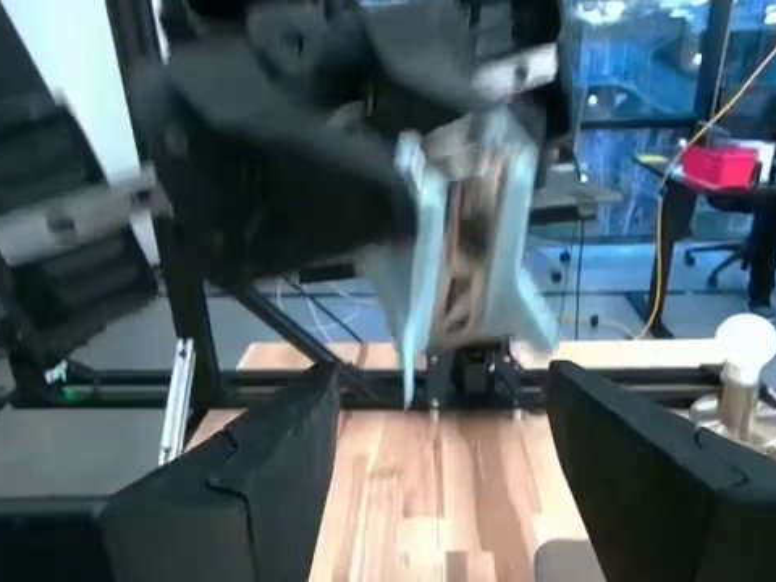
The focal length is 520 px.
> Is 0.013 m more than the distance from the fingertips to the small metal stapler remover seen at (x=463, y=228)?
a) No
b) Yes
a)
